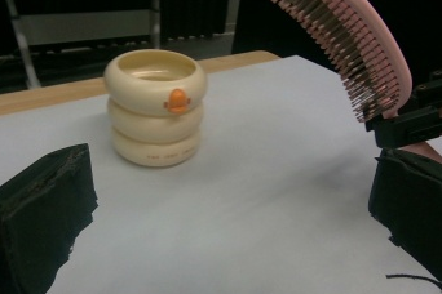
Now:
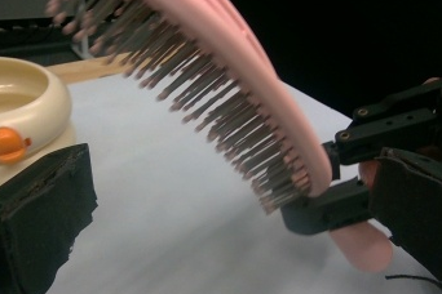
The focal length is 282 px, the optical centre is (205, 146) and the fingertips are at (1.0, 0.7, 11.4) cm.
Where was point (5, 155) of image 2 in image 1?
[176, 108]
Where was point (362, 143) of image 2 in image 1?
[436, 91]
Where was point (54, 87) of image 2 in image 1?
[199, 71]
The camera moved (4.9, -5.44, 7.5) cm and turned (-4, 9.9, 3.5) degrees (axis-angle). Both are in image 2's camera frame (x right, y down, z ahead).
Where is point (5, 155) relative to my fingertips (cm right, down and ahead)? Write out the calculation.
In image 1: (176, 108)
Lens distortion: small
Without the rotation = (176, 108) rotated by (4, -9.9, -3.5) degrees = (122, 89)
Disparity in x = 122 - 5 = 117 px
Pixels from centre = 122 - 205 = -83 px
Depth = (focal length × move right - pixels from centre × move ahead) / disparity = (282 × 4.9 - (-83) × 7.5) / 117 = (1381.8 - (-622.5)) / 117 = 2004.3 / 117 = 17.1 cm
Right of the camera ≈ -12.3 cm
Down from the camera ≈ 0.6 cm
Offset = (right, down, depth) - fingertips = (-12.3, 0.6, 17.1) - (1.0, 0.7, 11.4) = (-13.3, -0.1, 5.7) cm
Between the fingers? no
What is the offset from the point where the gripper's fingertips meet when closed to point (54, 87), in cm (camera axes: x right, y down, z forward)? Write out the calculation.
In image 1: (199, 71)
Lens distortion: small
Without the rotation = (199, 71) rotated by (4, -9.9, -3.5) degrees = (143, 50)
Disparity in x = 143 - 54 = 89 px
Pixels from centre = 143 - 205 = -62 px
Depth = (focal length × move right - pixels from centre × move ahead) / disparity = (282 × 4.9 - (-62) × 7.5) / 89 = (1381.8 - (-465)) / 89 = 1846.8 / 89 = 20.8 cm
Right of the camera = (x - centre x) × depth / focal length = (54 - 205) × 20.8 / 282 = -11.1 cm
Down from the camera = (y - centre y) × depth / focal length = (87 - 146) × 20.8 / 282 = -4.4 cm
Offset = (right, down, depth) - fingertips = (-11.1, -4.4, 20.8) - (1.0, 0.7, 11.4) = (-12.1, -5.1, 9.4) cm
Between the fingers? no
